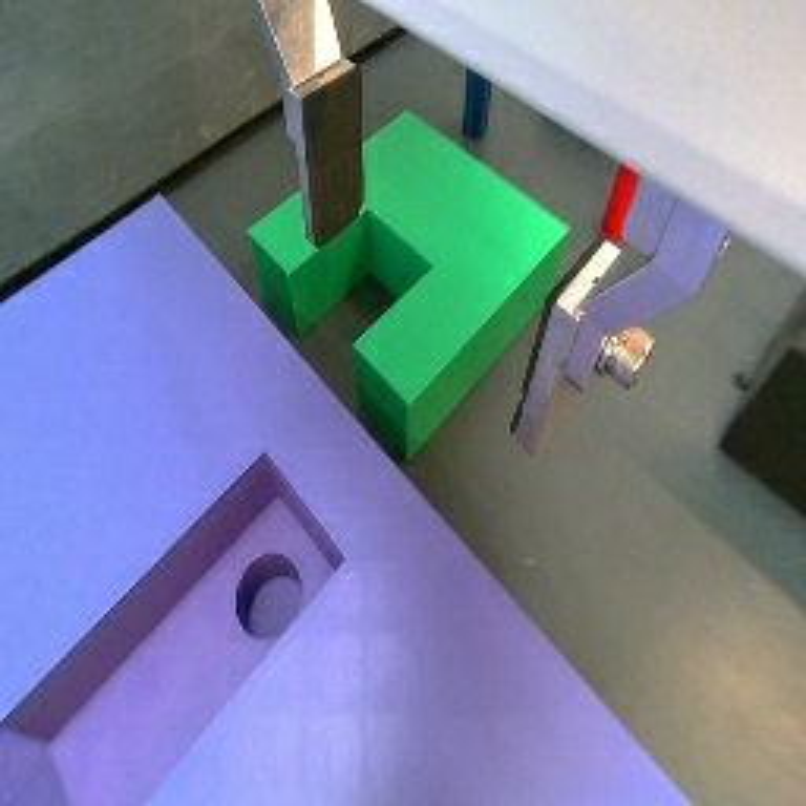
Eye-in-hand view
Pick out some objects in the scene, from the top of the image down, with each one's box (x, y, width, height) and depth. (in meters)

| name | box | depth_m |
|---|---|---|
| green U-shaped block | [249, 113, 318, 347] | 0.206 |
| purple plastic block | [0, 198, 686, 608] | 0.116 |

